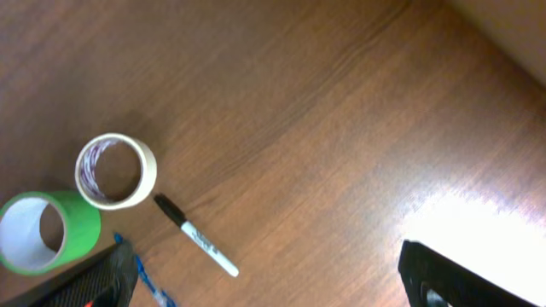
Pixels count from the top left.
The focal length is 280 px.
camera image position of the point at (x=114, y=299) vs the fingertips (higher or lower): Lower.
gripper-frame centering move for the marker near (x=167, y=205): Left: 12.7 cm; down: 12.8 cm.
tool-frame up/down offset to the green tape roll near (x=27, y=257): Down: 16.9 cm.
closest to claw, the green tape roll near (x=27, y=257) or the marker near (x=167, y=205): The marker.
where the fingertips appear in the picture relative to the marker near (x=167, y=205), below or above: Below.
